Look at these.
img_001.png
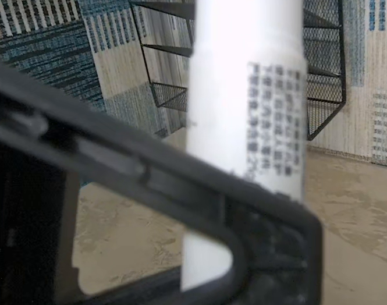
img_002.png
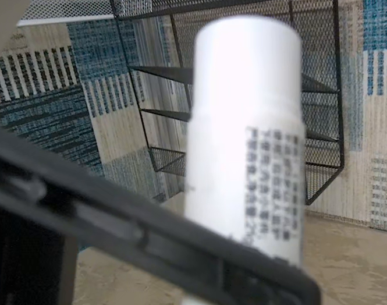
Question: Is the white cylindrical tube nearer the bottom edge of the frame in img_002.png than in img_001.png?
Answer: yes

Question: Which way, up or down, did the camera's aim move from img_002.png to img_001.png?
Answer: down

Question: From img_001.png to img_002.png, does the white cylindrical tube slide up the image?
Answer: no

